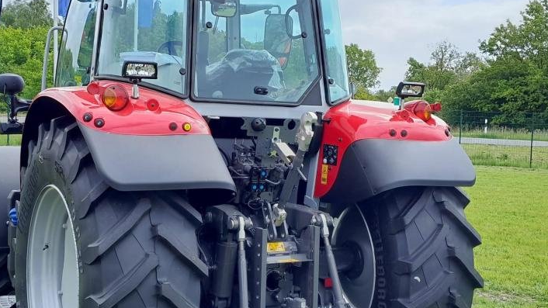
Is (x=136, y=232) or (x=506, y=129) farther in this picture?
(x=506, y=129)

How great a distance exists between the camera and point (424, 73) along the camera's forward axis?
61.2m

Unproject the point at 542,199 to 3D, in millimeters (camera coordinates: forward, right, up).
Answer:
(13413, 5114, -877)

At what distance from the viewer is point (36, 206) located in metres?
3.44

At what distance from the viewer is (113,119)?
290 cm

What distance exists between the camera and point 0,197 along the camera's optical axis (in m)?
4.74

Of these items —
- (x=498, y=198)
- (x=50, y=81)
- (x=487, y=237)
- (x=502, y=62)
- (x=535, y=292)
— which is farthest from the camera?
(x=502, y=62)

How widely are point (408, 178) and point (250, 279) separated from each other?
35.8 inches

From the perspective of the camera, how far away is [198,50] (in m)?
3.48

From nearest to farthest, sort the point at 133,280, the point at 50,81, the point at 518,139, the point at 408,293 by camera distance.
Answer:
the point at 133,280
the point at 408,293
the point at 50,81
the point at 518,139

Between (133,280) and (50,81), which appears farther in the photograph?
(50,81)

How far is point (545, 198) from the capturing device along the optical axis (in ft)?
44.8

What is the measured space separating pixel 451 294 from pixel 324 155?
0.95m

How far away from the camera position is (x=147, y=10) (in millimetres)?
3495

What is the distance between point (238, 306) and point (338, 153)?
0.99m

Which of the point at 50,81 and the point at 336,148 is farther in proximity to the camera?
the point at 50,81

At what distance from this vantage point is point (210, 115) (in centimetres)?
340

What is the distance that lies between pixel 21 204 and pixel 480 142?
964 inches

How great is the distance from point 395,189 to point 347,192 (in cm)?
24

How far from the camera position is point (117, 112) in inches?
116

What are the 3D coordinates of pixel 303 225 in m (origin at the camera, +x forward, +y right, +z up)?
(3.34, 0.14, -0.34)

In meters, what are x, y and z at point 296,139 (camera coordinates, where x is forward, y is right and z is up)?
(3.49, 0.11, 0.07)

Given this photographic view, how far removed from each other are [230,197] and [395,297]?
38.0 inches
